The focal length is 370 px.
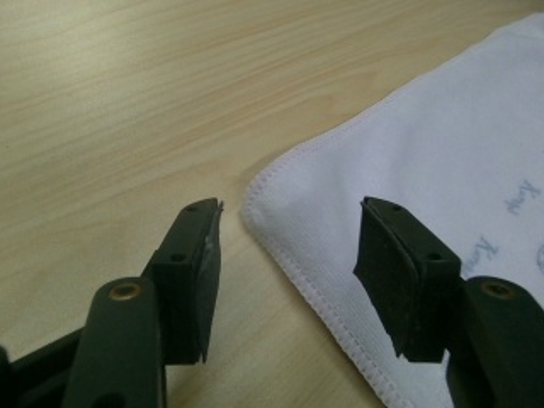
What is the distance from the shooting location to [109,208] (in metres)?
0.140

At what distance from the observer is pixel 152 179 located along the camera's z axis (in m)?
0.151

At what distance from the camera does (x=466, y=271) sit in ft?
0.524

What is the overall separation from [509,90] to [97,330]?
0.269m

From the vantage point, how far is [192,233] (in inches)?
3.33

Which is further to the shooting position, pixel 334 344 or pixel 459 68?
pixel 459 68

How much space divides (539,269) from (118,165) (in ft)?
0.625

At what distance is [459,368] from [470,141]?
6.55 inches

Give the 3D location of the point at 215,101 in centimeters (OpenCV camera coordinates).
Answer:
(-2.8, -5.1, 18.1)

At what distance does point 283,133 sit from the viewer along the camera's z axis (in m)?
0.181

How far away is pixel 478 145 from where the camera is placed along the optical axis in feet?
0.668

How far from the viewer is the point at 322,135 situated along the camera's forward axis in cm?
17.6

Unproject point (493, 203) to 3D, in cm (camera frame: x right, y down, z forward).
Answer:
(10.8, 0.0, 18.4)

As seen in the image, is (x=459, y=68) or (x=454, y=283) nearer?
(x=454, y=283)

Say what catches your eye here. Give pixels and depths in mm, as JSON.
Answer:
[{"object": "towel", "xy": [447, 135], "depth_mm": 202}]

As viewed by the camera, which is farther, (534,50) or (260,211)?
(534,50)

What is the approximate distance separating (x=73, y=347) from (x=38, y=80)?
0.475 ft

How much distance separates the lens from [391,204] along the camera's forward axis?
0.318ft
